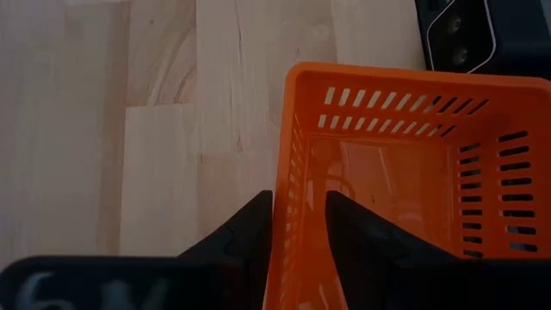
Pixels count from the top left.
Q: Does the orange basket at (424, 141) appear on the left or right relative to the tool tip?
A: Right.
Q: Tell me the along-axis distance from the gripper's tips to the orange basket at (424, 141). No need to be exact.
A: Roughly 6 centimetres.
